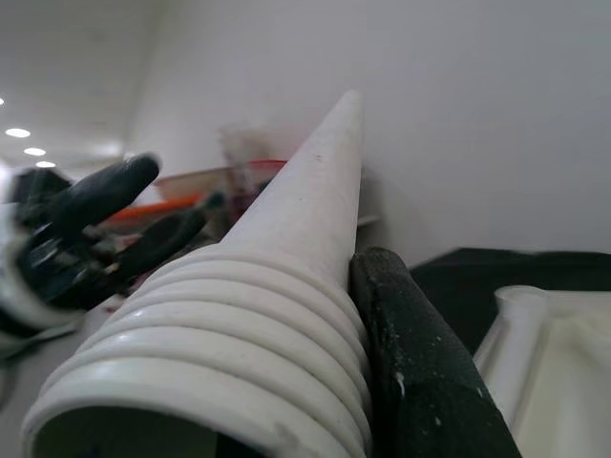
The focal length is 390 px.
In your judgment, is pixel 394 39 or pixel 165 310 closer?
pixel 165 310

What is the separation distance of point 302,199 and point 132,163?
0.528 ft

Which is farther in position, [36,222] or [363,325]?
[36,222]

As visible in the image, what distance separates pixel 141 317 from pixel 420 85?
0.903 m

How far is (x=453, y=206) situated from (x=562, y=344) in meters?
0.486

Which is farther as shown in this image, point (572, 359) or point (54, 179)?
point (572, 359)

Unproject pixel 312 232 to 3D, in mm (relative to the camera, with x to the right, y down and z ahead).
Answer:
(2, 2, 88)

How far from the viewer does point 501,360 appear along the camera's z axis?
1.183 feet

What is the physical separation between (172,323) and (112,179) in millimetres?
181

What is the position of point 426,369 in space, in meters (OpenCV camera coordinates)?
(0.019, 0.023, 0.062)

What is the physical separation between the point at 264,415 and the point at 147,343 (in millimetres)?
21

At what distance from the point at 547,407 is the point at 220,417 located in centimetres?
34.2

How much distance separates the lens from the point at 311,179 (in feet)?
0.370

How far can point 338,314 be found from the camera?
67 millimetres

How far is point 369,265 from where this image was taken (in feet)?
0.268

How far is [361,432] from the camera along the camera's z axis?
0.206 feet

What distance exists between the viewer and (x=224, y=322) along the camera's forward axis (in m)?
0.063

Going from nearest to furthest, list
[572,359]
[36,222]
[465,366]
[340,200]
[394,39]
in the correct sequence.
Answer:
[465,366], [340,200], [36,222], [572,359], [394,39]

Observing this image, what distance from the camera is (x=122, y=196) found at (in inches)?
8.63

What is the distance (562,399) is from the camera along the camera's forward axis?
0.313 m

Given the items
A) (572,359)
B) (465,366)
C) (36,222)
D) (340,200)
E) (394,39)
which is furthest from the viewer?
(394,39)

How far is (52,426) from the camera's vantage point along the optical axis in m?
0.060

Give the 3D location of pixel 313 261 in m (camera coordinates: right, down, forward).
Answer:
(0.002, 0.008, 0.080)
